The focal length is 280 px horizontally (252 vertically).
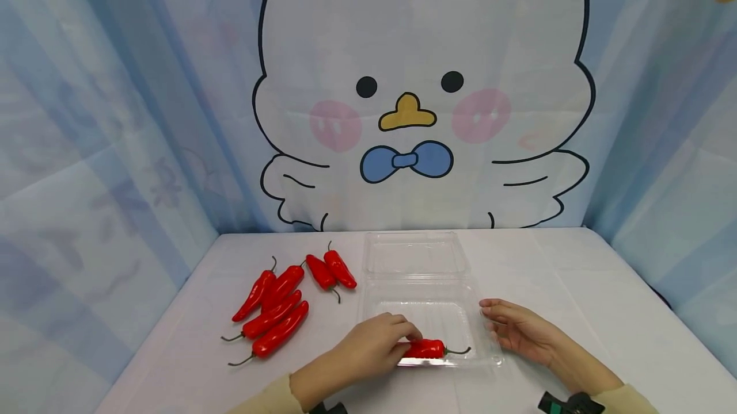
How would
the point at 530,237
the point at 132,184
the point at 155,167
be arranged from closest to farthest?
the point at 132,184, the point at 155,167, the point at 530,237

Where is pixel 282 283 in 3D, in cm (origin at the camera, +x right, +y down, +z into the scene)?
(-17.8, 17.6, 59.4)

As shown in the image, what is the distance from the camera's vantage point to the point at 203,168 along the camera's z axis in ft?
2.33

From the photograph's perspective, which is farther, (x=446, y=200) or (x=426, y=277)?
(x=446, y=200)

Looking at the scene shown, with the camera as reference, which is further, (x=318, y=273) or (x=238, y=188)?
(x=238, y=188)

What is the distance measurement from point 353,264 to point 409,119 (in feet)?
1.24

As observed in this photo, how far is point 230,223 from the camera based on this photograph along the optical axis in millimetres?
803

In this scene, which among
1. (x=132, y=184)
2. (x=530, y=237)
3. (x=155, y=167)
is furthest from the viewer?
(x=530, y=237)

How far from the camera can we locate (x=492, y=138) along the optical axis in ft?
1.96

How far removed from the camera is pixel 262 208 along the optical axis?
727 millimetres

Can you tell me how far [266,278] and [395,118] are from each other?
468 mm

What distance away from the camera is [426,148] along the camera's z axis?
64.0cm

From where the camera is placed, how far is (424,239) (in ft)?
2.30

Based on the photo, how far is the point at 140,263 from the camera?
50.8 centimetres

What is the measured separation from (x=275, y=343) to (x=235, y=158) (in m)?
0.43

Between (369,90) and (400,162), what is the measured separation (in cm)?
19.3

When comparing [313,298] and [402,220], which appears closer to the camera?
[313,298]

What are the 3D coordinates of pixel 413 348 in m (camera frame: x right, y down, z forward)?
(0.076, 0.244, 0.444)

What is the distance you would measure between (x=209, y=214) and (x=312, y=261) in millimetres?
328

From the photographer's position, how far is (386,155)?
2.104 ft

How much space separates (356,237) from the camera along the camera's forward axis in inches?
27.65

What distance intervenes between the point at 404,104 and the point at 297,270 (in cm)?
45.9

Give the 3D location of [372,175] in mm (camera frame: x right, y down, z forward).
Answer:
(16, -88, 653)
